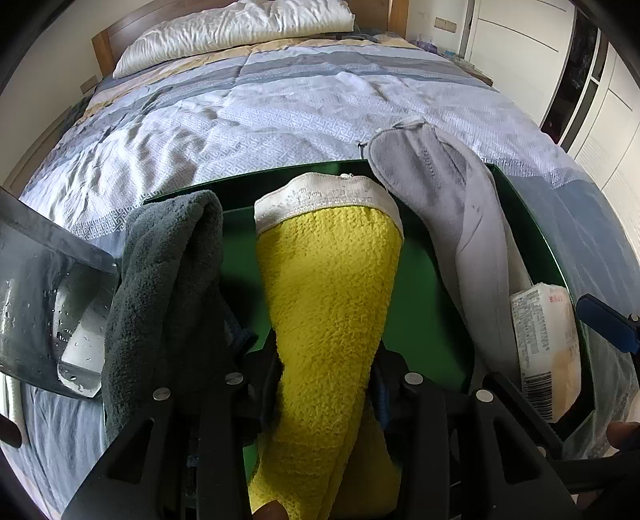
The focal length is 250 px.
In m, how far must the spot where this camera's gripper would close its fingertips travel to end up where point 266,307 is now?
0.040

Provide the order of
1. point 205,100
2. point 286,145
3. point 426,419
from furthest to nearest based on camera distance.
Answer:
point 205,100 → point 286,145 → point 426,419

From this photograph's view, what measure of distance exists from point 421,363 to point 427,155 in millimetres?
136

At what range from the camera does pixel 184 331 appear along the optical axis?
9.6 centimetres

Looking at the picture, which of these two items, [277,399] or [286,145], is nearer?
[277,399]

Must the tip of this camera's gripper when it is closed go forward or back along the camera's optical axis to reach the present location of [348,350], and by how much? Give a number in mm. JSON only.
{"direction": "back", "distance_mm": 48}

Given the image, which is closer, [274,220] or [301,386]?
[301,386]

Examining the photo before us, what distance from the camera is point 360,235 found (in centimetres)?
10.5

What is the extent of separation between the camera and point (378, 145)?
152mm

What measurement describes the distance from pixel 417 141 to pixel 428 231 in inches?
2.61

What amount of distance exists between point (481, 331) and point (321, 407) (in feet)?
0.300

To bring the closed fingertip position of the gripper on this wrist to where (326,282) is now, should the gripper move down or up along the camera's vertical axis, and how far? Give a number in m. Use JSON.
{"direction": "up", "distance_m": 0.032}

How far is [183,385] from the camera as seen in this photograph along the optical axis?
8.9 centimetres

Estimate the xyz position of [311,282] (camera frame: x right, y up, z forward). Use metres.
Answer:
(-0.005, -0.003, 0.098)

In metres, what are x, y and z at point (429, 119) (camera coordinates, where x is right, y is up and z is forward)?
(0.131, 0.194, 0.249)

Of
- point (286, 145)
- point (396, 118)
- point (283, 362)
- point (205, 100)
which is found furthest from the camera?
point (205, 100)

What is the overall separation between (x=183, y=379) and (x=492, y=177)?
0.655ft

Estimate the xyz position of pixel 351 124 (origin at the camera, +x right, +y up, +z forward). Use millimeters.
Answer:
(28, 156, 225)

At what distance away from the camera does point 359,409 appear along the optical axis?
77 millimetres

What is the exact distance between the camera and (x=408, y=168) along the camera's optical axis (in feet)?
0.497

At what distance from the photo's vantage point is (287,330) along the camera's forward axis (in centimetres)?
9.2

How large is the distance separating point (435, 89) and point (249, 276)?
1.496 ft

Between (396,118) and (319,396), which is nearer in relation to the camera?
(319,396)

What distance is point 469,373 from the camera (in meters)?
0.121

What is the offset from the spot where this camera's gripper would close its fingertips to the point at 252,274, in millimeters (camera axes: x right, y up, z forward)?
(-45, 35, 24)

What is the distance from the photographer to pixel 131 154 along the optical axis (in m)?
0.234
